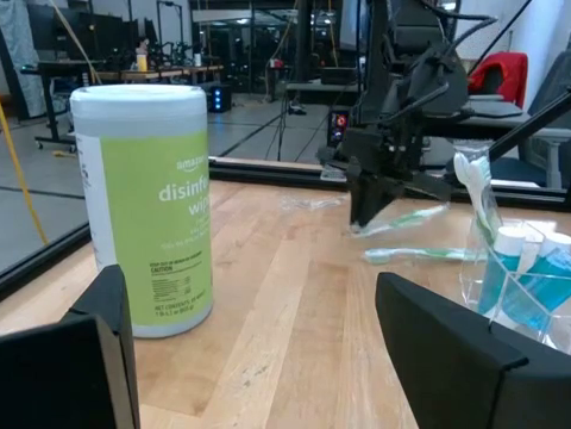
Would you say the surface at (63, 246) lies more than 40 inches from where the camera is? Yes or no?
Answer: no
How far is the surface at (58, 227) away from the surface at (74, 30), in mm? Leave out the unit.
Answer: 2375
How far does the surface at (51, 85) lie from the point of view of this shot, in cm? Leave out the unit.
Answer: 398.6
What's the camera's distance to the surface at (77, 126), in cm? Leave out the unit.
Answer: 28.0
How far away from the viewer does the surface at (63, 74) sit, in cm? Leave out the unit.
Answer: 379.2
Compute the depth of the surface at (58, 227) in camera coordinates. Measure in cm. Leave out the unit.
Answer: 244.7
